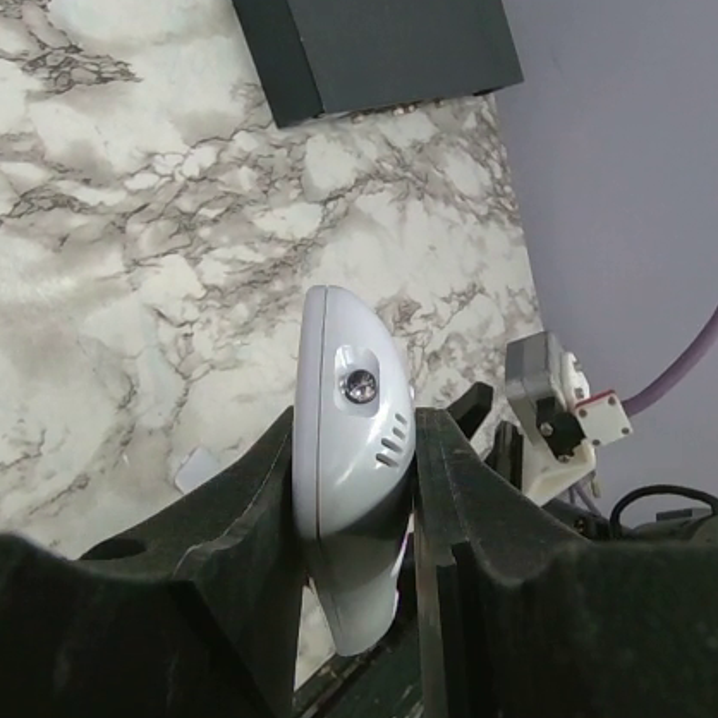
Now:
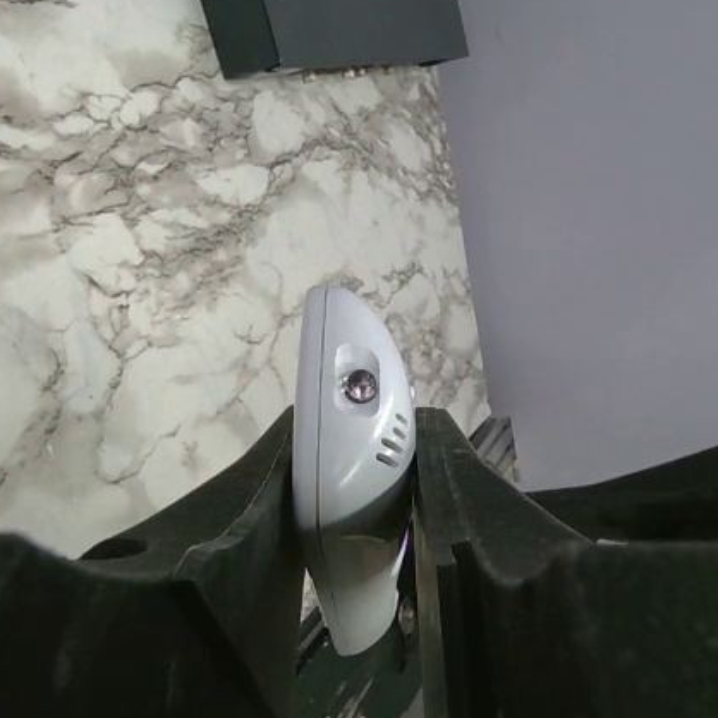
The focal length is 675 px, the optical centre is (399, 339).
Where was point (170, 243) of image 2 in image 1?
[230, 277]
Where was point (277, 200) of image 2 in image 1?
[331, 232]
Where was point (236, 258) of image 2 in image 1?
[292, 288]
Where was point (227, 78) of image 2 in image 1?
[280, 127]
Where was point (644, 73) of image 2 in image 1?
[702, 81]
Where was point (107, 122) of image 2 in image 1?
[171, 176]
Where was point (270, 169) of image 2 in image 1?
[324, 205]
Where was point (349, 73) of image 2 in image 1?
[398, 110]
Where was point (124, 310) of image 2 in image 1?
[188, 337]
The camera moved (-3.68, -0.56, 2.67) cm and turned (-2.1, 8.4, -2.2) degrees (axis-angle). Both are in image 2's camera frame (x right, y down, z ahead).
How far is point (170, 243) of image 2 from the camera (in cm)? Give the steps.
In image 1: (230, 277)
Lens distortion: small
Corrected for the turn = (230, 277) rotated by (2.1, -8.4, 2.2) degrees = (122, 239)
Shift in x = 122 − 170 = -48 px
Pixels from centre = 122 − 399 = -277 px
Depth = (focal length × move right − pixels from centre × move ahead) ÷ shift = (675 × (-3.68) − (-277) × 2.67) ÷ (-48) = (-2484 − (-739.59)) ÷ (-48) = -1744.41 ÷ (-48) = 36.3 cm
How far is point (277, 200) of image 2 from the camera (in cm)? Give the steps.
In image 1: (331, 232)
Lens distortion: small
Corrected for the turn = (331, 232) rotated by (2.1, -8.4, 2.2) degrees = (233, 199)
Shift in x = 233 − 277 = -44 px
Pixels from centre = 233 − 399 = -166 px
Depth = (focal length × move right − pixels from centre × move ahead) ÷ shift = (675 × (-3.68) − (-166) × 2.67) ÷ (-44) = (-2484 − (-443.22)) ÷ (-44) = -2040.78 ÷ (-44) = 46.4 cm
